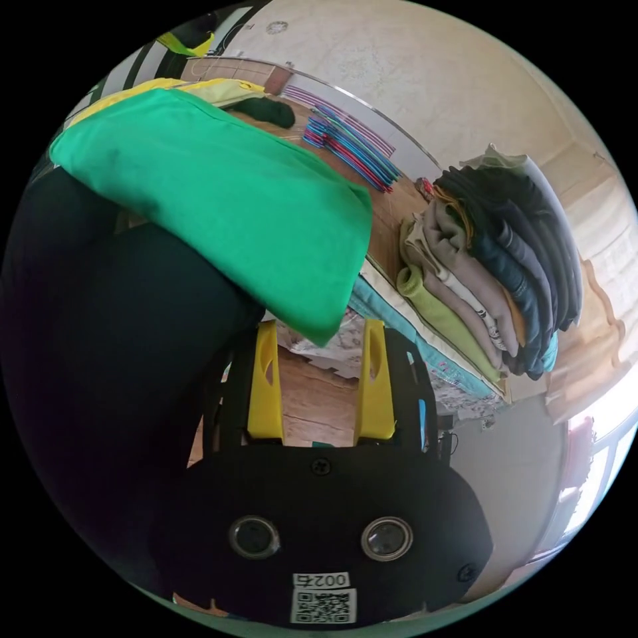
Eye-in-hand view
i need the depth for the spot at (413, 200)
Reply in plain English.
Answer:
The spot at (413, 200) appears at a camera distance of 91.7 centimetres.
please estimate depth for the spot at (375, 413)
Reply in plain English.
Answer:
The z-distance from the camera to the spot at (375, 413) is 6.5 centimetres.
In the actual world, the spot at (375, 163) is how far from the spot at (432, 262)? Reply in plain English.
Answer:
The estimated distance from the spot at (432, 262) to the spot at (375, 163) is 42.5 centimetres.
